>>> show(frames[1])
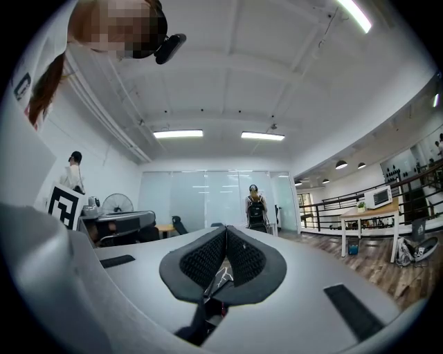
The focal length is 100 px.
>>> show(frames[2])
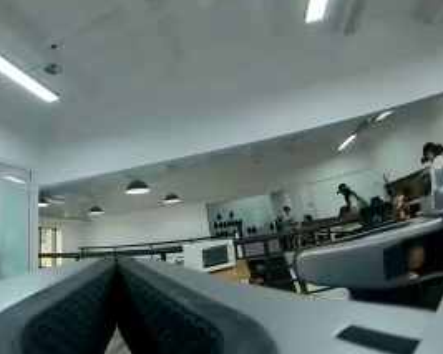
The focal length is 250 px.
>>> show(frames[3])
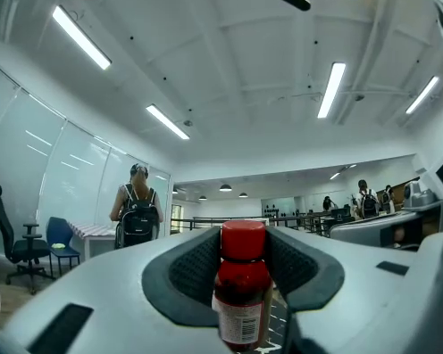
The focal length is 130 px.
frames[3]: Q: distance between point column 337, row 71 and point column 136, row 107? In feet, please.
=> It's about 14.1 ft.
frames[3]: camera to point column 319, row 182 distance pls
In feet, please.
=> Roughly 15.3 ft.
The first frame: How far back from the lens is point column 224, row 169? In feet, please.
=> Estimated at 11.2 ft.
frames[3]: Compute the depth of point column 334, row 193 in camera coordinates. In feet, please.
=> 14.4 ft, roughly.
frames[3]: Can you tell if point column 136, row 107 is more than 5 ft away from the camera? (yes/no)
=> Yes.
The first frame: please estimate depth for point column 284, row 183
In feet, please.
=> The camera is 11.8 ft from point column 284, row 183.
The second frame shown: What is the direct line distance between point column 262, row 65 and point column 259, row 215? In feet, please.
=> Close to 10.0 ft.
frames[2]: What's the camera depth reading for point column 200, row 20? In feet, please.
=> Roughly 10.0 ft.
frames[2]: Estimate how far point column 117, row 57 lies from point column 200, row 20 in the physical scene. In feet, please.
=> Approximately 4.3 ft.
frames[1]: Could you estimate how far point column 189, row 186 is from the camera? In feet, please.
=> 10.2 ft or so.
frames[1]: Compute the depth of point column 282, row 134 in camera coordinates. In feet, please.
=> It's roughly 11.1 ft from the lens.
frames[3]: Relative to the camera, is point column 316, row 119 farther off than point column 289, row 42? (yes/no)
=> Yes.
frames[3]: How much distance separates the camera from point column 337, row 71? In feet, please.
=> I'd say 3.6 ft.
